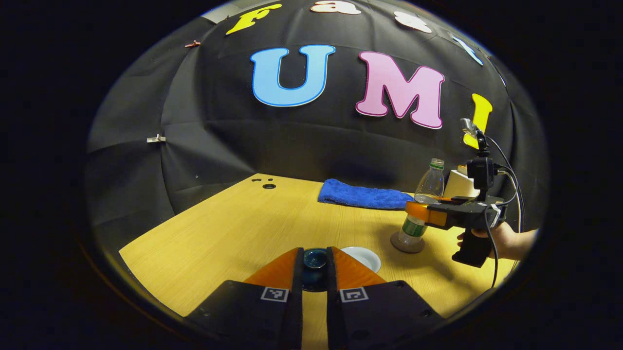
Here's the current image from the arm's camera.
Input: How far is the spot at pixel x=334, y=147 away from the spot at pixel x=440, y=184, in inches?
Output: roughly 16.6 in
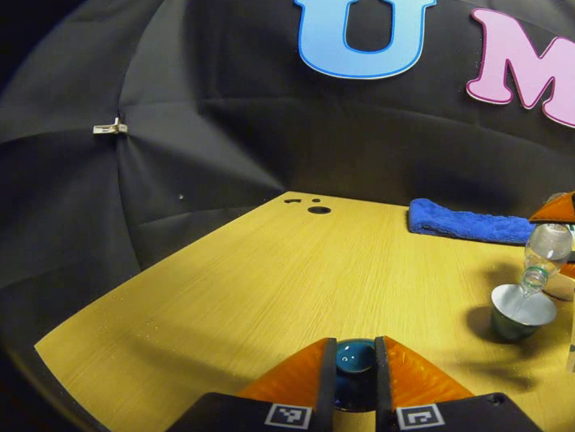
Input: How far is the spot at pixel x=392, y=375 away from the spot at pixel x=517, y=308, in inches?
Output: roughly 8.1 in
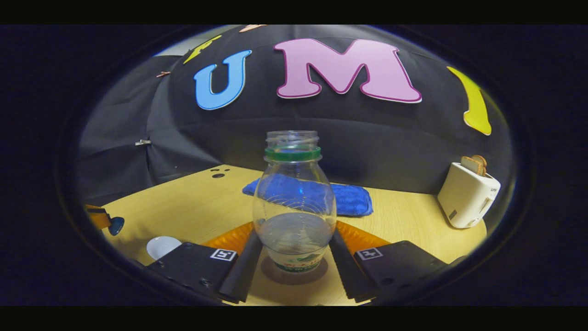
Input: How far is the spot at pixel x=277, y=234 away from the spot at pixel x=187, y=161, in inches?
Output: roughly 32.4 in
